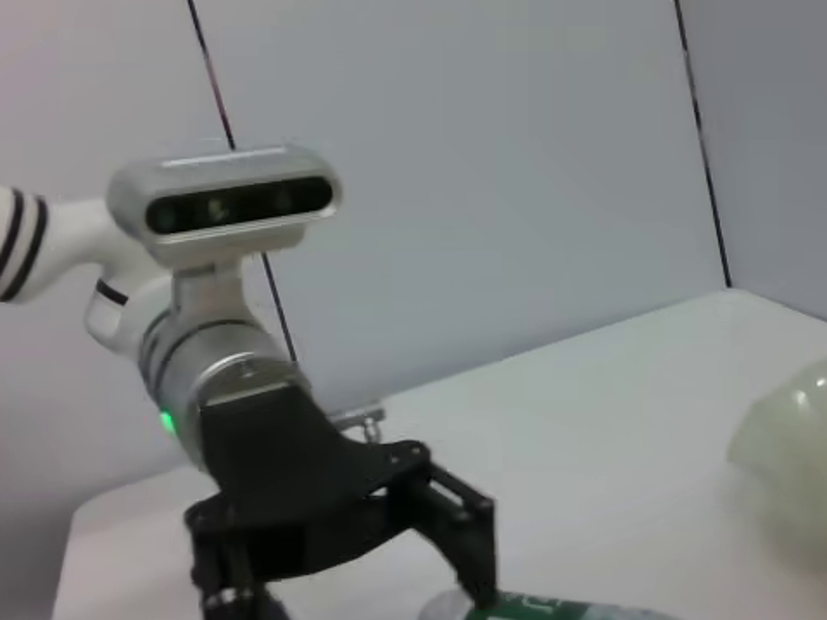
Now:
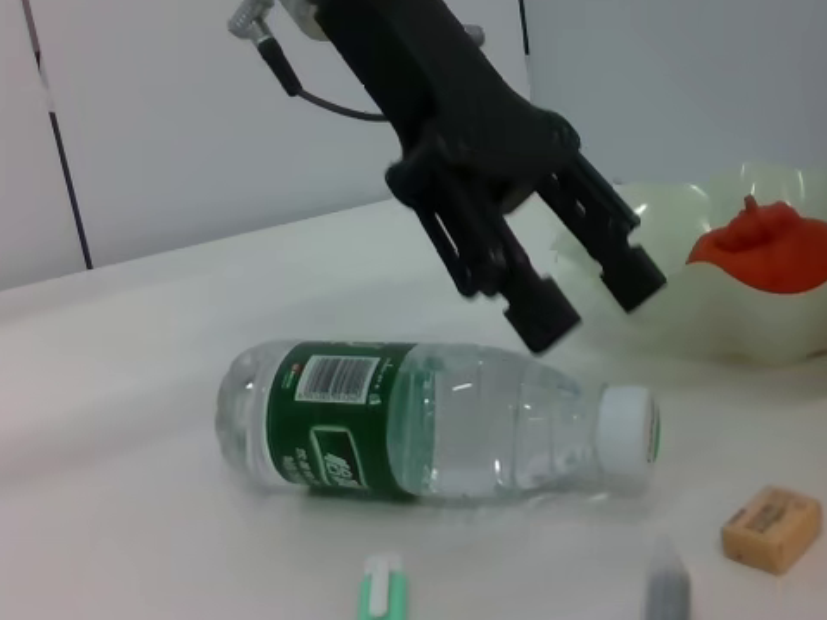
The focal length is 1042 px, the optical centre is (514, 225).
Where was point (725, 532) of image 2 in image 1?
out of view
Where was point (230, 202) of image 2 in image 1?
[426, 347]
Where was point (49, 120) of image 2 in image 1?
[263, 288]
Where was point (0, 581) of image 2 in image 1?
out of view
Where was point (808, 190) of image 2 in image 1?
out of view
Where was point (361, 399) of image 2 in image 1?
out of view
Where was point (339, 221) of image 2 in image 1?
[527, 364]
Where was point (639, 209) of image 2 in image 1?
[820, 387]
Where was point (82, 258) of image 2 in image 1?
hidden
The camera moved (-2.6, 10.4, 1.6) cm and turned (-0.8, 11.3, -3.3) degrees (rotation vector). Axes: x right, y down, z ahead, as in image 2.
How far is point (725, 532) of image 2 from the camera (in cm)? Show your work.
In image 1: out of view, so can't triangulate
Depth ≈ 35.7 cm
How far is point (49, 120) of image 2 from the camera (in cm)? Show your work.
In image 1: (263, 288)
Lens distortion: small
Without the rotation = (263, 288) rotated by (0.8, -11.3, 3.3) degrees = (29, 256)
Disparity in y = 256 − 120 = 136 px
Pixels from centre = 256 − 225 = 31 px
Depth = (focal length × move down − pixels from centre × move ahead) ÷ disparity = (1042 × 10.4 − 31 × 1.6) ÷ 136 = (10836.8 − 49.6) ÷ 136 = 10787.2 ÷ 136 = 79.3 cm
